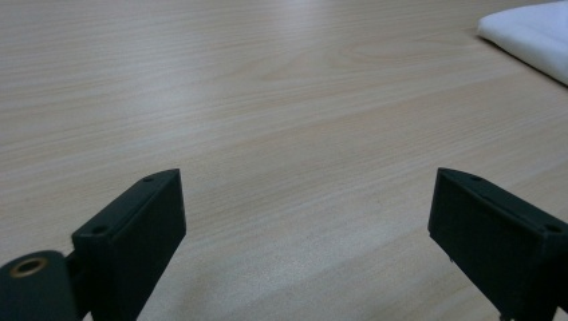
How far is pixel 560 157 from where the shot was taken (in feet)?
0.57

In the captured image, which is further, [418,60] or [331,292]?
[418,60]

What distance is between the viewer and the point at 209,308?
107 mm

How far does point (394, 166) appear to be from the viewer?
16.1 cm

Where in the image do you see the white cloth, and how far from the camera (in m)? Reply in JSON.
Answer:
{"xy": [529, 36], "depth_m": 0.251}

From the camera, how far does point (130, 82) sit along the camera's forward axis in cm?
19.1

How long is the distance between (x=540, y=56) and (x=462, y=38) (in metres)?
0.07

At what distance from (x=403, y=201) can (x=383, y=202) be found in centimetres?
1.1

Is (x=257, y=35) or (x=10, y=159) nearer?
(x=10, y=159)

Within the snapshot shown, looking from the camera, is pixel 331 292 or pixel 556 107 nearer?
pixel 331 292

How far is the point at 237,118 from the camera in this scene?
176 mm

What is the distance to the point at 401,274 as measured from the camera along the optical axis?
12.0 centimetres

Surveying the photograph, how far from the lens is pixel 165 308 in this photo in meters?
0.10

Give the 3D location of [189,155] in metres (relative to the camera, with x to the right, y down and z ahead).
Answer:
(-0.050, -0.003, 0.153)

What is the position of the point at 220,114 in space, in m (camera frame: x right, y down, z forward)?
(-0.039, -0.028, 0.177)

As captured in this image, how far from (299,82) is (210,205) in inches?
4.49

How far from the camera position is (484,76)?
23.1 centimetres
